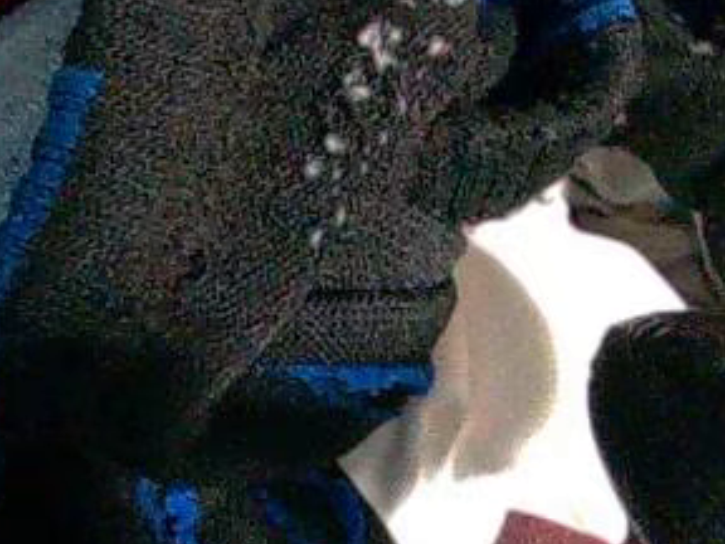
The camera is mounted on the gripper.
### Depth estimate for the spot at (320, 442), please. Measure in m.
0.093 metres

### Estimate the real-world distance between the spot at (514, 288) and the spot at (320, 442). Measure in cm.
3.9 centimetres

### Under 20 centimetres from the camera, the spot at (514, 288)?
Yes

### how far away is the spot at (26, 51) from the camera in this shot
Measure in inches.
3.0 inches

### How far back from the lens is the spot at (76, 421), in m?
0.077 metres

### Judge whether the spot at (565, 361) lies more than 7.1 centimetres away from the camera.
Yes

